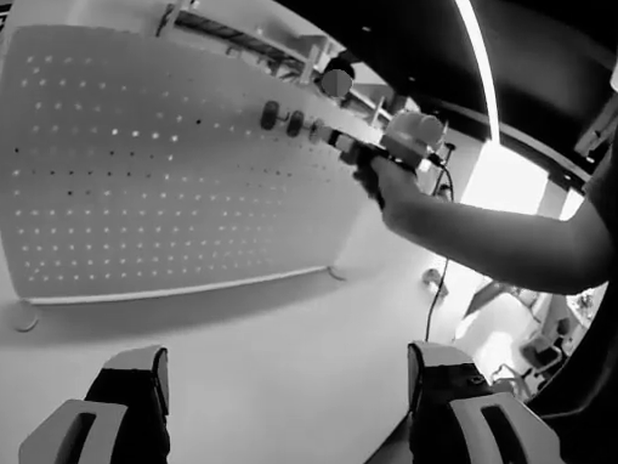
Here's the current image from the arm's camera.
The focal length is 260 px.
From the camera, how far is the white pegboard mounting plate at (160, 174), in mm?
280 mm

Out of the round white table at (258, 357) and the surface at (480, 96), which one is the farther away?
the surface at (480, 96)

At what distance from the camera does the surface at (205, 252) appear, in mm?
394 mm

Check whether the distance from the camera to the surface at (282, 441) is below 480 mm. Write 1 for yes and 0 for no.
1

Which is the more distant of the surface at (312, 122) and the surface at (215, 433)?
the surface at (312, 122)

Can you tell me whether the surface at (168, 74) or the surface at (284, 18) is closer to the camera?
the surface at (168, 74)

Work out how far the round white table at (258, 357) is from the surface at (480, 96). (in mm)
4646 mm

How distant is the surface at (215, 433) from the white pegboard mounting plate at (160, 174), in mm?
322 mm

